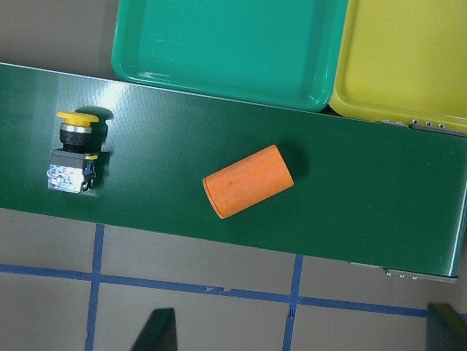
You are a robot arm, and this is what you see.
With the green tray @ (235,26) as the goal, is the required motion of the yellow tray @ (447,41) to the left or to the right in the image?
left
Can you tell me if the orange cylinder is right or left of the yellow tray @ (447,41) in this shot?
left
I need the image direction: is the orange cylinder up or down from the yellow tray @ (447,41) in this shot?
down
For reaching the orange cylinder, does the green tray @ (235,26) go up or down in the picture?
down
